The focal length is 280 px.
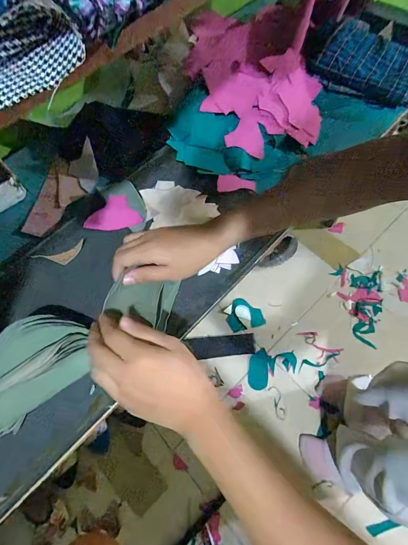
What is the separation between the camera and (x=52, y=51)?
0.135 metres

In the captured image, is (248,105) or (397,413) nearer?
(248,105)

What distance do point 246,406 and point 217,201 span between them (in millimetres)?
691

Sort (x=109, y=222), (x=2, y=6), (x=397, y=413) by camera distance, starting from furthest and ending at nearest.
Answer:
(x=397, y=413) → (x=109, y=222) → (x=2, y=6)

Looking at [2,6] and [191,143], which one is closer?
[2,6]

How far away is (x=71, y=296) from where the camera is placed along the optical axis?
1.207 ft

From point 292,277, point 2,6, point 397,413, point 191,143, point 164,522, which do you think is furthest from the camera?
point 292,277

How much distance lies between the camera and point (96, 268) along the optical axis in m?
0.380

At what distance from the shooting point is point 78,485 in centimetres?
79.9

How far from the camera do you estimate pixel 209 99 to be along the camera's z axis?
1.529 ft

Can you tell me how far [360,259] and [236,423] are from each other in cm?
100.4

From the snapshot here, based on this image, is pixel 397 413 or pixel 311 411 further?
pixel 311 411

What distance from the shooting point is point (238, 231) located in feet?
1.012

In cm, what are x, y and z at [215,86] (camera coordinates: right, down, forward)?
(1.9, -31.1, 47.2)

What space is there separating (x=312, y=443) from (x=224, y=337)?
1.274 feet

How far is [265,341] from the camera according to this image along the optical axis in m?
0.948

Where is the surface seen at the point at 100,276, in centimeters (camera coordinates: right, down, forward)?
(-13.7, 0.5, 37.4)

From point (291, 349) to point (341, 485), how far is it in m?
0.369

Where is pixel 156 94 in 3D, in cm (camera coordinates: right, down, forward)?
(-8.9, -32.9, 52.3)

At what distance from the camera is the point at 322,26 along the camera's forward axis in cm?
53.5

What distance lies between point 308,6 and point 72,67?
21.81 inches

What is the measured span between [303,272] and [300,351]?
0.283 metres

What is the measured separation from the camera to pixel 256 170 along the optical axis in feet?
1.465
